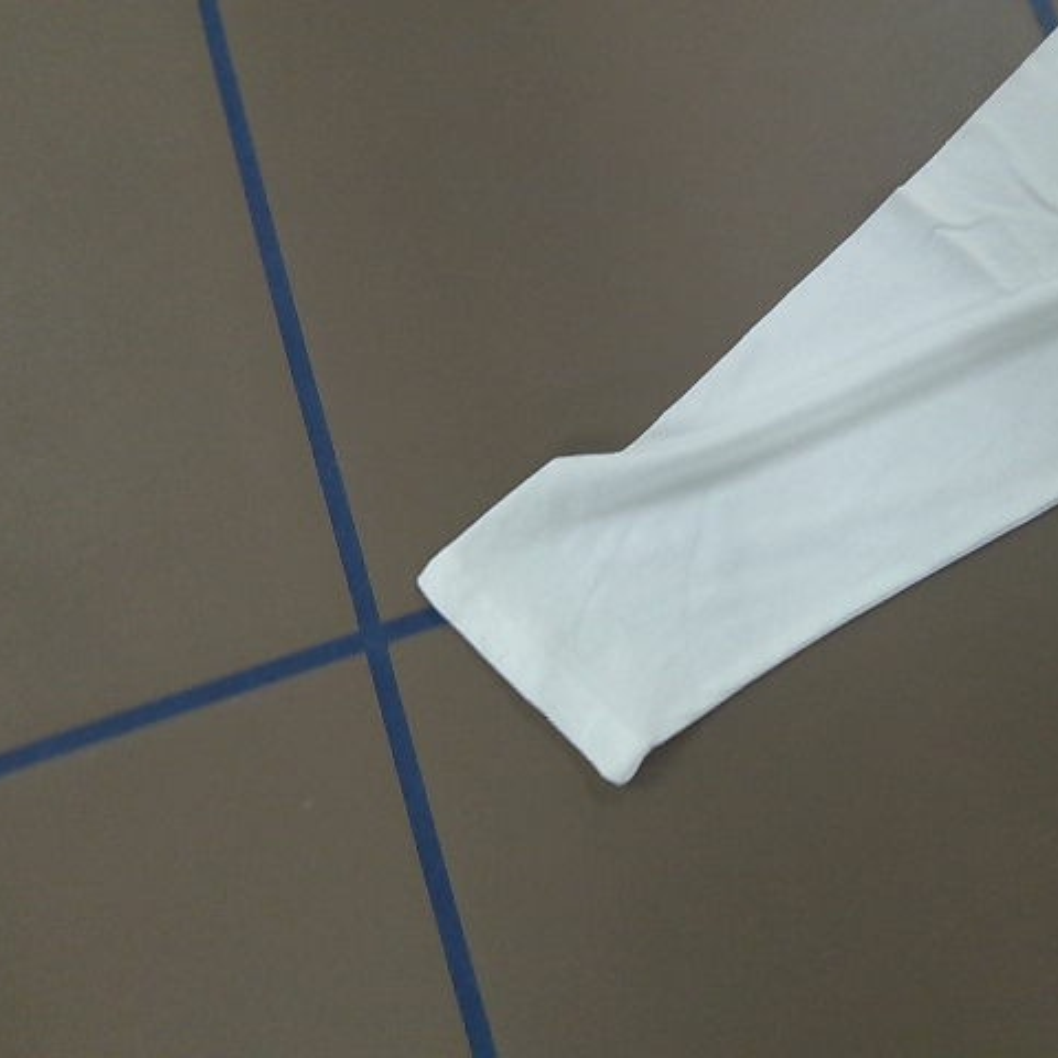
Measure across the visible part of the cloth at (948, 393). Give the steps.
Physical span ≈ 15.7 cm
Endpoints: (851, 237), (1026, 518)
Span in the image = sqrt((1026 - 851)^2 + (518 - 237)^2) = 331 px
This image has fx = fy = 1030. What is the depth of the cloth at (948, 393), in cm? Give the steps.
Distance = focal length * physical span / span in the image = 1030 * 15.7 / 331 = 48.9 cm
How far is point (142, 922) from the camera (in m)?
0.44
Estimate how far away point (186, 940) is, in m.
0.44
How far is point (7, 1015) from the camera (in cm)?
43.9
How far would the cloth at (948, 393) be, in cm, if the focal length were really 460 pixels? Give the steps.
Distance = focal length * physical span / span in the image = 460 * 15.7 / 331 = 21.8 cm
